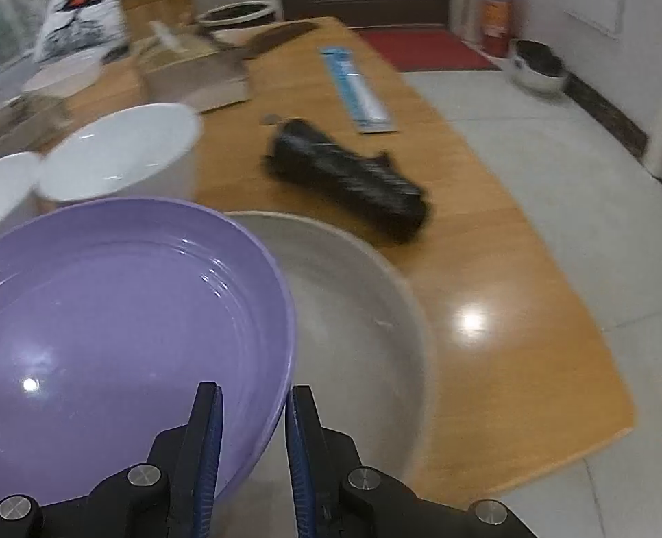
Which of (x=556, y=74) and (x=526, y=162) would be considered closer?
(x=526, y=162)

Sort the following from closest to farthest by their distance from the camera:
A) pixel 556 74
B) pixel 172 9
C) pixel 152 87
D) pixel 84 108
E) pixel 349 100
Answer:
1. pixel 152 87
2. pixel 349 100
3. pixel 84 108
4. pixel 172 9
5. pixel 556 74

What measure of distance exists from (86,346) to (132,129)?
19.4 cm

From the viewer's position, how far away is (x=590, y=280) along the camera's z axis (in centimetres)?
84.9

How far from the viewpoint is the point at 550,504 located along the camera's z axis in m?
0.531

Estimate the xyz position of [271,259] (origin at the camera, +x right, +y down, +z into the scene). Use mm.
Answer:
(-22, -4, 159)

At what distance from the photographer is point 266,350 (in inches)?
5.83

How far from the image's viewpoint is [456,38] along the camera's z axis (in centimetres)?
185.0

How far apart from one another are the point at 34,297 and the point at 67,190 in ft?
0.362

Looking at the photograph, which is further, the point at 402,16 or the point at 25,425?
the point at 402,16

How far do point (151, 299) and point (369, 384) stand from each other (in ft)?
0.349

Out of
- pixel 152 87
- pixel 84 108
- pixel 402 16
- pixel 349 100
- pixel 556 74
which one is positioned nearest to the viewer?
pixel 152 87

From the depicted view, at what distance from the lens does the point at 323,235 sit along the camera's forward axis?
0.739 feet

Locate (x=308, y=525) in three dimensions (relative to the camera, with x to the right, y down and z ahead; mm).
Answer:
(-2, 50, 73)

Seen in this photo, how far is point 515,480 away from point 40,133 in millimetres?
523

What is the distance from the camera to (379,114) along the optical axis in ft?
1.176

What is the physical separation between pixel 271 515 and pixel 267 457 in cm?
2.8

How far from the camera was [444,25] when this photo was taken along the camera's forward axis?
1.964 m

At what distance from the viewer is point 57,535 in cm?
5.4

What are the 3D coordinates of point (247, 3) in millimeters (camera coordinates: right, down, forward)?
(-272, -1044, 1396)

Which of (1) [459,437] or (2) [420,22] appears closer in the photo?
(1) [459,437]

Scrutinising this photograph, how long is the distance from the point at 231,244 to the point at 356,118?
0.777 feet

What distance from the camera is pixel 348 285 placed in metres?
0.215
